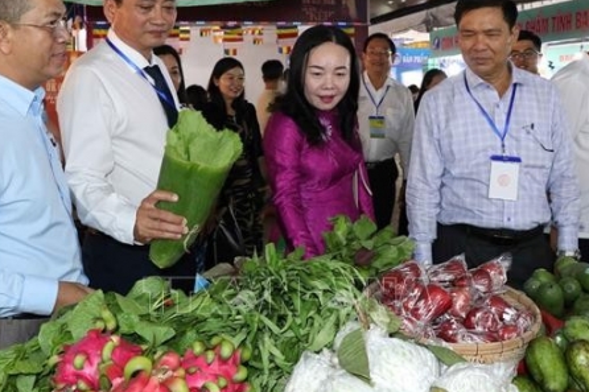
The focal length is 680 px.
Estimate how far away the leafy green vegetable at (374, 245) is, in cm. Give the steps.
Opposite edges: (331, 227), (411, 258)
Actual span: about 24.8 cm
Span in the image = sqrt((411 - 331)^2 + (258 - 227)^2) = 86 px
Distance from the camera = focal length * actual span / span in the image = 680 * 24.8 / 86 = 196.1 cm
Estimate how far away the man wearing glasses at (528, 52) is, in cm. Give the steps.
Opposite edges: (526, 29), (526, 71)
Actual span: about 30.1 cm
Span in the image = 71 - 29 = 42 px
Distance from the camera = focal length * actual span / span in the image = 680 * 30.1 / 42 = 487.3 cm
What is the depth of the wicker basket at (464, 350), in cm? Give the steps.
Opposite edges: (366, 296), (541, 312)
Actual span: about 38.9 cm
Span in the image = sqrt((541 - 366)^2 + (312 - 296)^2) = 176 px
Distance from the camera = focal length * actual span / span in the image = 680 * 38.9 / 176 = 150.3 cm
